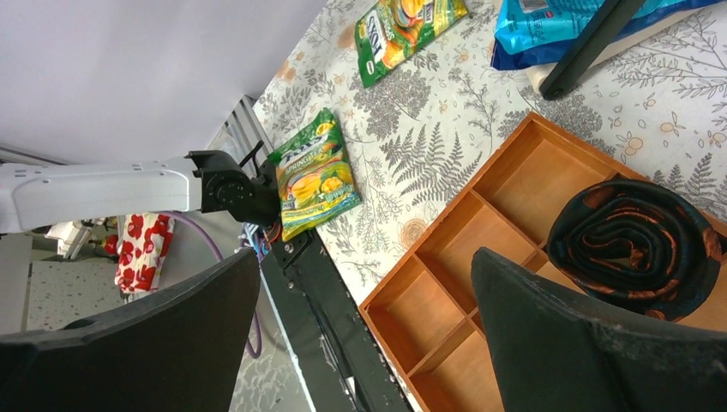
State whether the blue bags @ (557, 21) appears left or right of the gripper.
Right
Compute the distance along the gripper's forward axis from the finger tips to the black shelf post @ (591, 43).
About 21.6 cm
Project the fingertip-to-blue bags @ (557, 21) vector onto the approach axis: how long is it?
About 24.0 cm
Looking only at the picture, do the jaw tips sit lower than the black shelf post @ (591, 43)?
Yes
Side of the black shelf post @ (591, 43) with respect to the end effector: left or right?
Right
